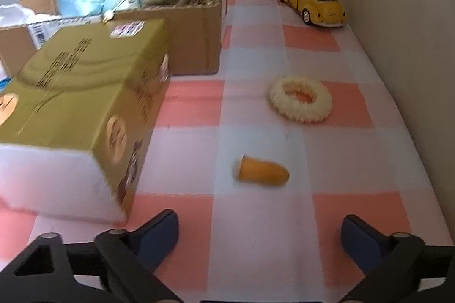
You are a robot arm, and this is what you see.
Is the claim 'the box seen at (61,145) is not on the right side of the photo' correct?
a. no b. yes
Answer:
b
After spinning the image a half circle, would the box seen at (61,145) lie right or left of centre?
a. right b. left
Answer:
a
